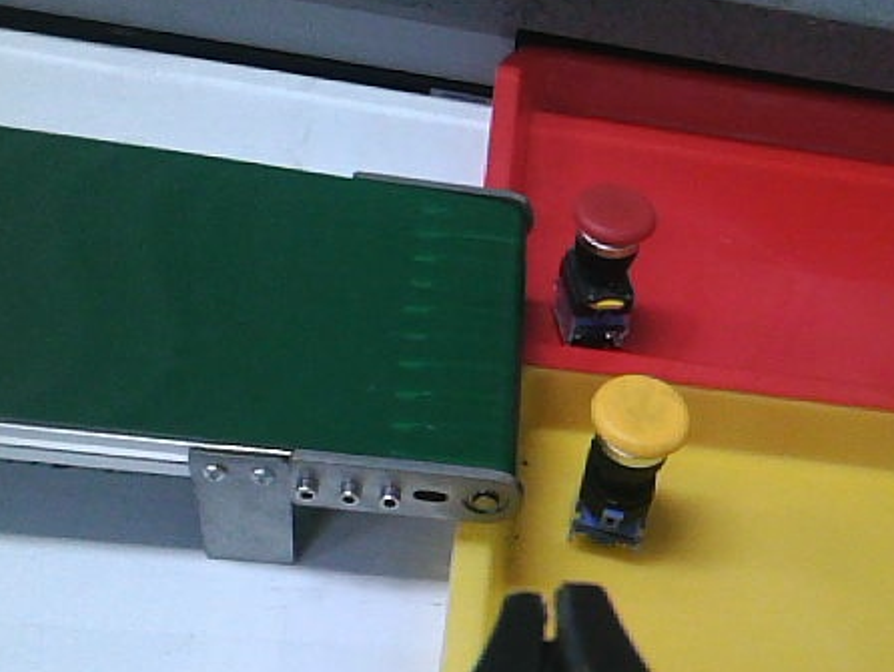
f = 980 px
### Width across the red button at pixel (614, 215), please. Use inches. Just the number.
1.4

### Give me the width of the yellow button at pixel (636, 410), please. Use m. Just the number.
0.036

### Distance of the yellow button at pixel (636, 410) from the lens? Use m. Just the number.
0.363

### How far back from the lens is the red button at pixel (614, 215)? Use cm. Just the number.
43.3

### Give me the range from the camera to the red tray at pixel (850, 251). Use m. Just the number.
0.566

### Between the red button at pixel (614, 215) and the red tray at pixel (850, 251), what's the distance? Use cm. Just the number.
19.5

